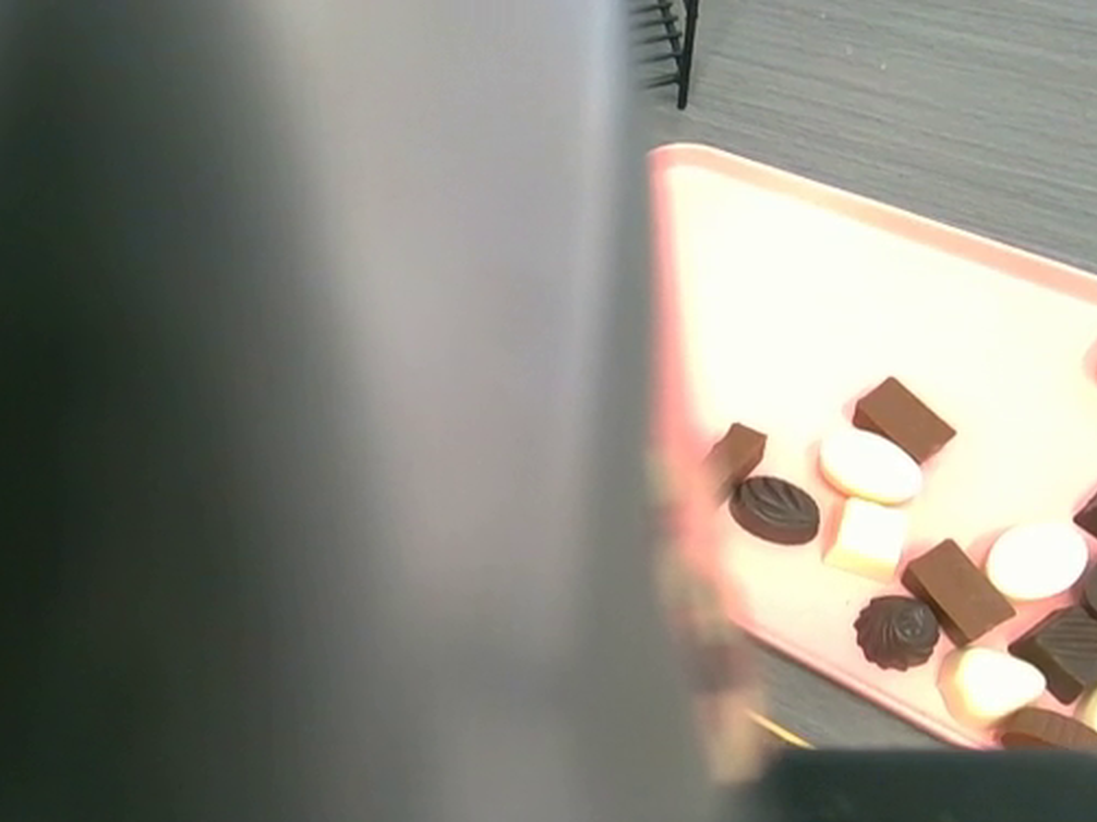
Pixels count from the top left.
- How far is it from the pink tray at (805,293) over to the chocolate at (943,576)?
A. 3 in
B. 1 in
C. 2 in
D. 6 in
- D
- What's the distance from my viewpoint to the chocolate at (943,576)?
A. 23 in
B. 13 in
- B
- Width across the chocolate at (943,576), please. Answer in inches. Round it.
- 1 in.
